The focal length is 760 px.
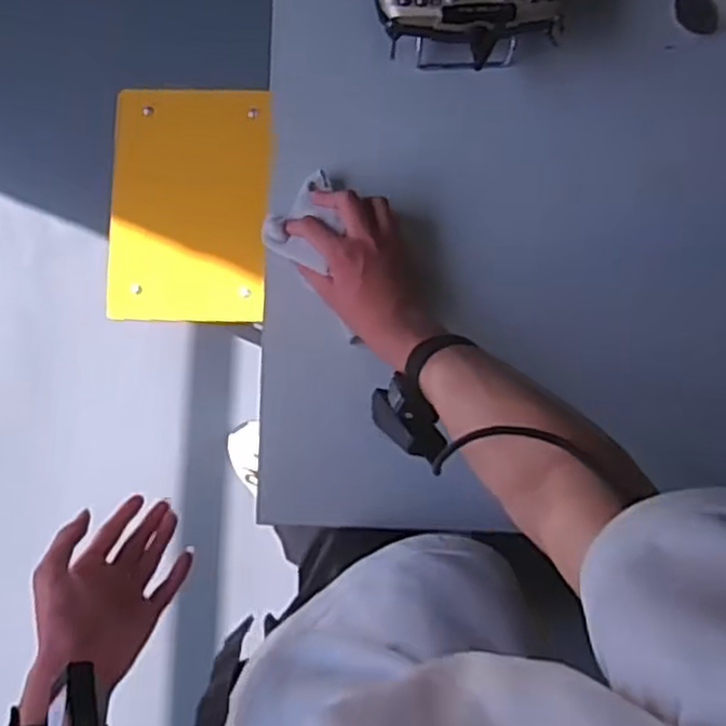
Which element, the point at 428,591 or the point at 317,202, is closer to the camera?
the point at 428,591

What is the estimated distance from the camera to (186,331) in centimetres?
144.2

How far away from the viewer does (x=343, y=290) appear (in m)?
0.68

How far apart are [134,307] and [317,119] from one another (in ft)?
1.45

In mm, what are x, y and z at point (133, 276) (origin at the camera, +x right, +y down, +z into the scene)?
(-322, -124, 1031)

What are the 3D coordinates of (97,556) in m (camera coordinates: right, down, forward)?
(-0.227, 0.158, 0.663)

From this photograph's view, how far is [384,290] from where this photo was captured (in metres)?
0.66

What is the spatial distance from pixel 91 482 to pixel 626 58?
120.9 centimetres

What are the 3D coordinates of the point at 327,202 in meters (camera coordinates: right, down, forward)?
(-0.034, -0.150, 0.689)

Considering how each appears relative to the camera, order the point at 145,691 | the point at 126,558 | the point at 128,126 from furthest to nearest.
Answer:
the point at 145,691
the point at 128,126
the point at 126,558

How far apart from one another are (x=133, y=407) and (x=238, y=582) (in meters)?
0.37

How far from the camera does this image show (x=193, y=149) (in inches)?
42.43

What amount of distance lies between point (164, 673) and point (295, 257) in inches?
39.83

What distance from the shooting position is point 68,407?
4.850 ft

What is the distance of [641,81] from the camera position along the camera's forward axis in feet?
2.57

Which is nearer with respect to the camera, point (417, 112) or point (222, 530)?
point (417, 112)

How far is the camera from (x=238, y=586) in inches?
57.37

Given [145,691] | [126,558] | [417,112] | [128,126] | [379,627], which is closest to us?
[379,627]

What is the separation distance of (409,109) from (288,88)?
0.12 m

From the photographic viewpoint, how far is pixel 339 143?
0.73 m

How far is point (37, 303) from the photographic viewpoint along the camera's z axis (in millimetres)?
1455

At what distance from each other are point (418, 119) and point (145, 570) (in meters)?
0.49
